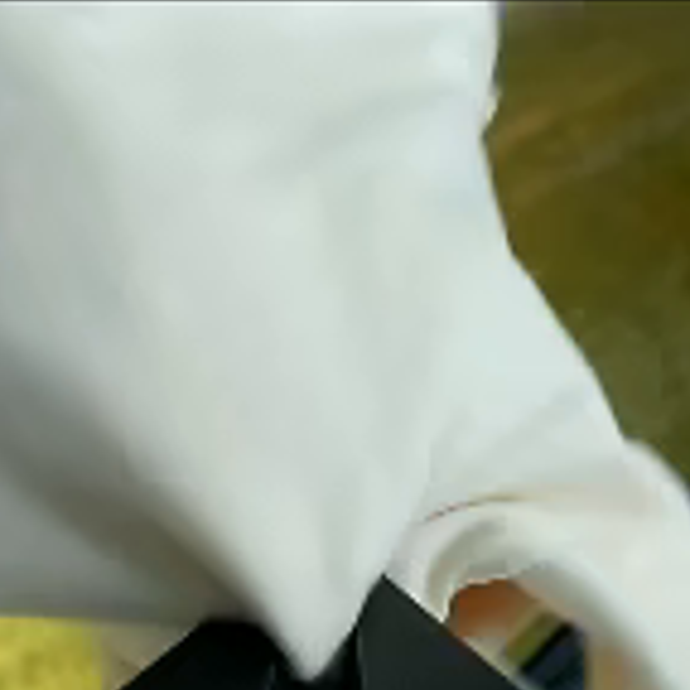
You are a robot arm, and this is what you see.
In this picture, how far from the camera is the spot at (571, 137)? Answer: around 68.9 centimetres
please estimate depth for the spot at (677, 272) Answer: around 72.9 centimetres
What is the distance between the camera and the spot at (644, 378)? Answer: around 69.5 centimetres
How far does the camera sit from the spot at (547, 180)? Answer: around 66.9 centimetres
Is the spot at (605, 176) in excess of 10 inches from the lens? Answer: yep
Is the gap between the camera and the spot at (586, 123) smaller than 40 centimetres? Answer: nope
